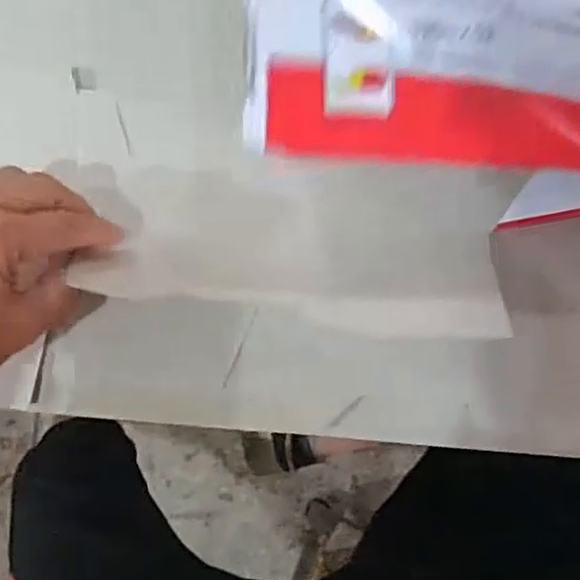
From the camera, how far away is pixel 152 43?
43.1 cm

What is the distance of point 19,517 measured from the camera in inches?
24.30

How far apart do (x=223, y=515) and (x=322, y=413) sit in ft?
2.332

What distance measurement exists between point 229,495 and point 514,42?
2.666 feet

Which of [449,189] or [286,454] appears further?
[286,454]

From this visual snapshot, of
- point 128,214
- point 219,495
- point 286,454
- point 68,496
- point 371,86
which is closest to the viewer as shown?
point 371,86

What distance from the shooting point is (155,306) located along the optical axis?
1.304 feet

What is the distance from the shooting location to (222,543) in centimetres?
102.6

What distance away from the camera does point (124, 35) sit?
1.417 feet

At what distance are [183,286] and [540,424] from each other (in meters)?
0.216

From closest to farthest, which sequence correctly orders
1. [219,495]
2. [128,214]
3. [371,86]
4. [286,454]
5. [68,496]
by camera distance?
1. [371,86]
2. [128,214]
3. [68,496]
4. [286,454]
5. [219,495]

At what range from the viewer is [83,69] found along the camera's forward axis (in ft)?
1.405

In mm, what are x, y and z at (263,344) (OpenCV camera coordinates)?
(-16, 32, 401)

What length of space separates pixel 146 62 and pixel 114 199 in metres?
0.085

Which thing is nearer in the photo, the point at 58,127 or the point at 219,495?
the point at 58,127

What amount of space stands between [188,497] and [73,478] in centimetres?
46.2

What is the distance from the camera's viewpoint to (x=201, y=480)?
41.54 inches

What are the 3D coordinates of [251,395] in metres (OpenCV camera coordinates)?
(-0.022, 0.060, 0.392)

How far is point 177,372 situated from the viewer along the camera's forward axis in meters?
0.390

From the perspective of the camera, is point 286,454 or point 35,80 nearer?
point 35,80

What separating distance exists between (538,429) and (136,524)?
0.359m

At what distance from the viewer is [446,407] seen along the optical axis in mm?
393

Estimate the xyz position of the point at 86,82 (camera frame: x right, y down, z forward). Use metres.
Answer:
(-0.120, -0.120, 0.427)
